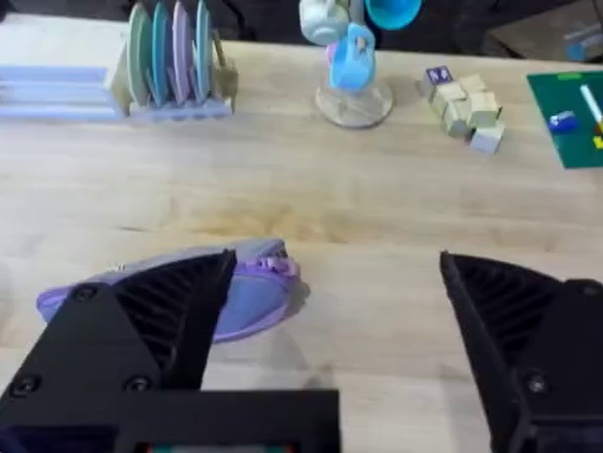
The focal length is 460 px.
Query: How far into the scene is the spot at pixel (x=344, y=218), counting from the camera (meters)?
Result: 0.517 m
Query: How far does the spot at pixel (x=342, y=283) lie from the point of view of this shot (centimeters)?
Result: 47.9 cm
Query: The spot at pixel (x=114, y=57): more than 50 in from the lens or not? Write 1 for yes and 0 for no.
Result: 0
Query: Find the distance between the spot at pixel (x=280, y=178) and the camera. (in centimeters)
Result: 54.6 cm
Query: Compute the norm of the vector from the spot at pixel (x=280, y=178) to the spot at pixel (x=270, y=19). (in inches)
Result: 69.5 in
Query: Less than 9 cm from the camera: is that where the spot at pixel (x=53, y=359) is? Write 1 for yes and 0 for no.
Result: 0
